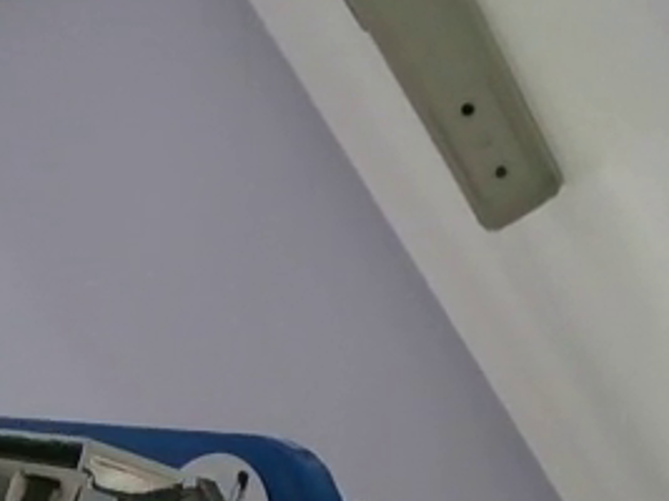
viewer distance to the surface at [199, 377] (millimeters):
795
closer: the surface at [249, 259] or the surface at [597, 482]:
surface at [597, 482]
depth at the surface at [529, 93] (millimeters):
341
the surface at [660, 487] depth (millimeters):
449
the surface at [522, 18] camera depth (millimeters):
315
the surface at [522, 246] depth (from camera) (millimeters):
453
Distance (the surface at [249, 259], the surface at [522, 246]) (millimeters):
391
